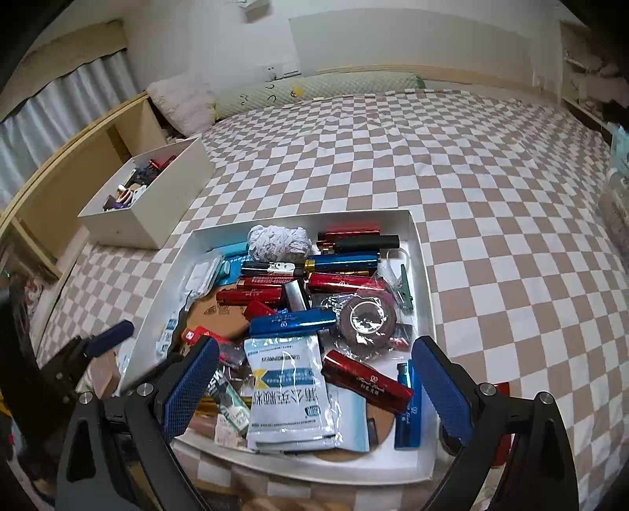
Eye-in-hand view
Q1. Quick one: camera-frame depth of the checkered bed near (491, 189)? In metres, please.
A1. That's 0.318 metres.

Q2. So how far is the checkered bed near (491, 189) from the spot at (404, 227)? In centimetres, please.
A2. They're about 21.8 centimetres apart.

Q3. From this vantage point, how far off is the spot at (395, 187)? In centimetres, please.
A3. The spot at (395, 187) sits about 36.1 centimetres away.

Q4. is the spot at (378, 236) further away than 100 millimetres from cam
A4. Yes

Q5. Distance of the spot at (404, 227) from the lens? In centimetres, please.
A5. 27.4 centimetres from the camera.

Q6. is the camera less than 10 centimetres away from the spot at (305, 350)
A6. No

